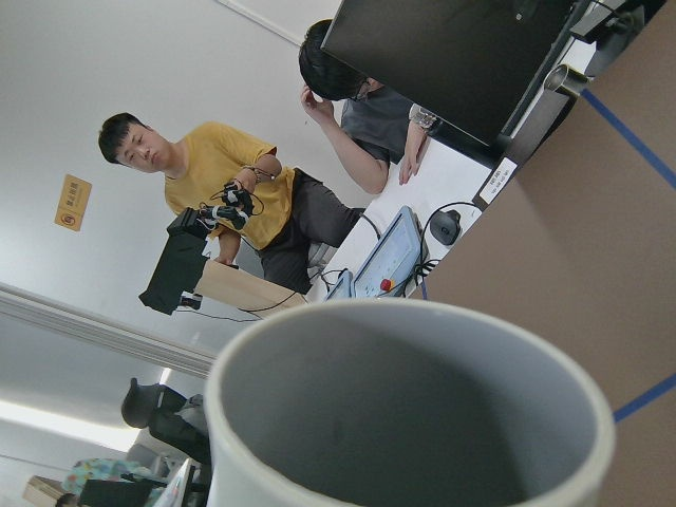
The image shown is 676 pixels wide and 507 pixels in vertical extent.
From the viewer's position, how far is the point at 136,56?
247.8 centimetres

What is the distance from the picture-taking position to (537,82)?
0.923 meters

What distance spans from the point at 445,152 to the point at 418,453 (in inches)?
46.11

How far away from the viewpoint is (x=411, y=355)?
0.470ft

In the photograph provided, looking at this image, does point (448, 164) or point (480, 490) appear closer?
point (480, 490)

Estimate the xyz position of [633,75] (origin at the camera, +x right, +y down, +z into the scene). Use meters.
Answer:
(0.368, -0.221, 0.610)

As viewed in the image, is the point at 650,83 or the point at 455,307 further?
the point at 650,83

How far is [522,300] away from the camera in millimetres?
640

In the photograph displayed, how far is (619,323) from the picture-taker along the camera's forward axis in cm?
49.8

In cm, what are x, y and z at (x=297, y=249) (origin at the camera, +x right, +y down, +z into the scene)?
(-18.4, -0.9, 214.4)

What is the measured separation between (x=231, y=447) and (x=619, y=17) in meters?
0.893

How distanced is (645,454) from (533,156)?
44.3cm

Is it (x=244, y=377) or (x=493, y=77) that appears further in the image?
(x=493, y=77)

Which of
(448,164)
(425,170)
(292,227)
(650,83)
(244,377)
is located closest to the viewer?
(244,377)

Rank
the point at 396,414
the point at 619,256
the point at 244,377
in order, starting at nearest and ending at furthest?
the point at 244,377 < the point at 396,414 < the point at 619,256

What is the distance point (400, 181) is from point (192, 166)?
1.061 meters

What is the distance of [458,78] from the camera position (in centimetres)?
73.4

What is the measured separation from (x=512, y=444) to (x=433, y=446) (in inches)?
0.95

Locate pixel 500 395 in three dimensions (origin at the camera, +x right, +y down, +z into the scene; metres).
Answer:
(0.044, 0.040, 0.135)

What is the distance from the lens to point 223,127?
6.913 ft

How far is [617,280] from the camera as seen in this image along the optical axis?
52.0 cm

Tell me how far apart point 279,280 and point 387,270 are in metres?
0.951

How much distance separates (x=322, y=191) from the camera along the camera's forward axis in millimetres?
2058
